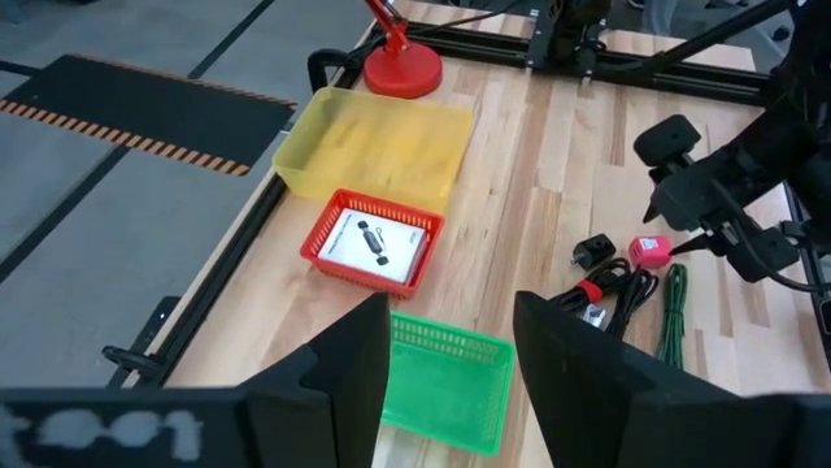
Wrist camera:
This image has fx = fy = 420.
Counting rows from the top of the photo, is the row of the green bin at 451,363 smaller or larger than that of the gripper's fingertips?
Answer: Larger
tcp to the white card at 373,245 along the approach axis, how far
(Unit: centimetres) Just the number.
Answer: 40.4
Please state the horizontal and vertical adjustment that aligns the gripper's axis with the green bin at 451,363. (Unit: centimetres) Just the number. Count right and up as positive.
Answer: [2.6, -24.5]
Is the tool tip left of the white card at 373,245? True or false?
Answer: False
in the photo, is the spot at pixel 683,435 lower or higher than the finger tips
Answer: Lower
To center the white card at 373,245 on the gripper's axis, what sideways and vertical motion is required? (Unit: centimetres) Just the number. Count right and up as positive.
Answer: [-6.9, -13.5]
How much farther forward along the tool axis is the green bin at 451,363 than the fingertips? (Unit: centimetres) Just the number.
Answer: 31.0
